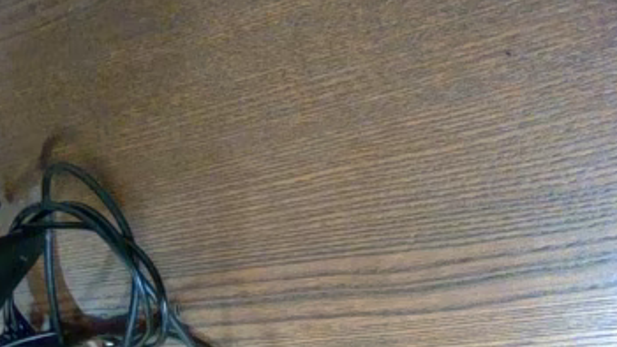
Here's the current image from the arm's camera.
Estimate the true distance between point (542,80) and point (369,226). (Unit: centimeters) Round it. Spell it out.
nine centimetres
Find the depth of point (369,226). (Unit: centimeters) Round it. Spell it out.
twenty-five centimetres
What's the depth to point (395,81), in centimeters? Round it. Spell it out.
twenty-four centimetres
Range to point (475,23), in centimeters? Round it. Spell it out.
twenty-three centimetres
